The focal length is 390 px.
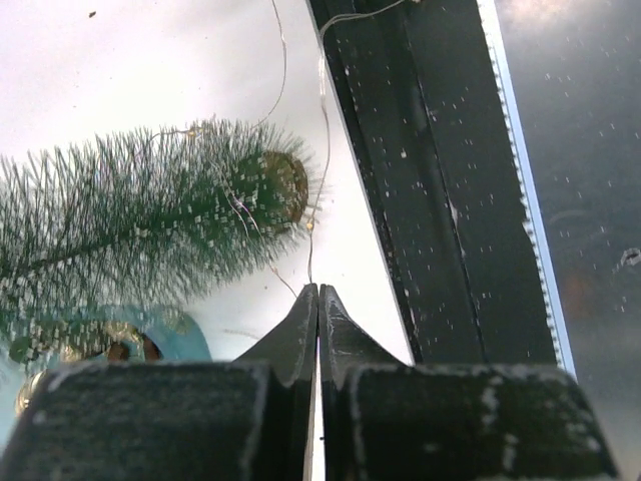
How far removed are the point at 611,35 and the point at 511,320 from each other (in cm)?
23.7

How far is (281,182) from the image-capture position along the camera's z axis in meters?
0.339

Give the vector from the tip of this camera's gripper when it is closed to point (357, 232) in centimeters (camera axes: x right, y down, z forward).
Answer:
(3.4, -2.8, 23.4)

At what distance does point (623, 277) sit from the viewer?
1.041ft

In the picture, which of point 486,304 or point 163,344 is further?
point 163,344

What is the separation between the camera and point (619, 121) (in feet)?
0.975

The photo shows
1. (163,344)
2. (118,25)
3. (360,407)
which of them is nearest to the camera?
(360,407)

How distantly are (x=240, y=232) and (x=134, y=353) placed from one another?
12.85 inches

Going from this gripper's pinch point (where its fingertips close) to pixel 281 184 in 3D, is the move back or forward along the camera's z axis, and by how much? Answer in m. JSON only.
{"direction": "forward", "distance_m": 0.189}

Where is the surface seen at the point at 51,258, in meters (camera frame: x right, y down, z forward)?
(-0.142, 0.008, 0.202)

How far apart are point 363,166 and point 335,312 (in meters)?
0.275

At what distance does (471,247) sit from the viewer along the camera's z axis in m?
0.349

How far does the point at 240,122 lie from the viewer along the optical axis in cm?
39.1

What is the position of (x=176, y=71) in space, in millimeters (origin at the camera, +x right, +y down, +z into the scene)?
(-154, -179, 406)

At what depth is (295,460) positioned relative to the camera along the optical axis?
0.064 meters

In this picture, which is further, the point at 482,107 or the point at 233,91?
the point at 233,91

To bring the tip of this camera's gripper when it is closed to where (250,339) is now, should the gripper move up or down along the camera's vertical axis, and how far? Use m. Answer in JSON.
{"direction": "down", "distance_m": 0.092}

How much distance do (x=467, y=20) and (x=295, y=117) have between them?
168 mm

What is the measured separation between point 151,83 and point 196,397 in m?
0.461

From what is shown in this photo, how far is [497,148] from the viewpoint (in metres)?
0.326

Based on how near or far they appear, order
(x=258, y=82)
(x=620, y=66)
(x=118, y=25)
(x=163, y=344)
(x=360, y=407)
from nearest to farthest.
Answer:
(x=360, y=407)
(x=620, y=66)
(x=258, y=82)
(x=118, y=25)
(x=163, y=344)

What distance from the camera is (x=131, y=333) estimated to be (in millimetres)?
472

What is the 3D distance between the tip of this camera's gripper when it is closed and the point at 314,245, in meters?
0.251

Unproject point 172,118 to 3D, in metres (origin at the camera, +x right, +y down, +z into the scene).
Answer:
(-0.162, -0.134, 0.418)

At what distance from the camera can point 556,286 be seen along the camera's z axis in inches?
13.17

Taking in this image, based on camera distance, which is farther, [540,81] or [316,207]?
[316,207]

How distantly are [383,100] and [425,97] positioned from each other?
37mm
